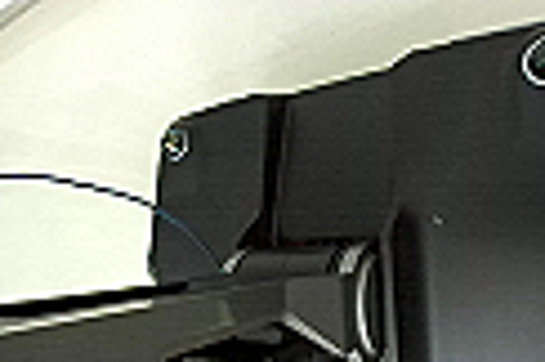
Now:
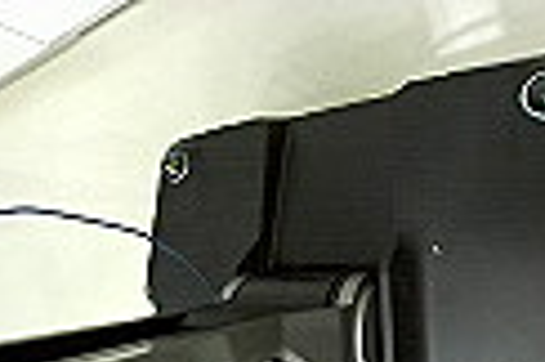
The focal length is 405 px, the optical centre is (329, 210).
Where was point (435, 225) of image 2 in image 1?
[435, 196]
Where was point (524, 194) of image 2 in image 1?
[525, 163]
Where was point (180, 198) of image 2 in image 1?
[181, 176]
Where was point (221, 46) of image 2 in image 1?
[216, 21]
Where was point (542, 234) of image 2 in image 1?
[543, 202]
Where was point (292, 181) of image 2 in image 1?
[292, 156]
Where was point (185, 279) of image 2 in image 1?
[189, 256]
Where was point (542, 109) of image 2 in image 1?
[543, 74]
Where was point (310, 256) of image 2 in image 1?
[312, 231]
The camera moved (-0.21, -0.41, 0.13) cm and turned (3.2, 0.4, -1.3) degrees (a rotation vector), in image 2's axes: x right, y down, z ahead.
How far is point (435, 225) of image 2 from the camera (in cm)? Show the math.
In image 1: (435, 196)
Lens distortion: small
Without the rotation = (435, 196) rotated by (-3.2, -0.4, 1.3) degrees = (432, 221)
Parallax in y = 221 - 225 = -4 px, too small to triangulate
Estimated depth ~ 44.3 cm
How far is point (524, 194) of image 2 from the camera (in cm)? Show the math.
In image 1: (525, 163)
Lens distortion: small
Without the rotation = (525, 163) rotated by (-3.2, -0.4, 1.3) degrees = (521, 190)
Parallax in y = 190 - 194 = -4 px, too small to triangulate
Estimated depth ~ 41.6 cm
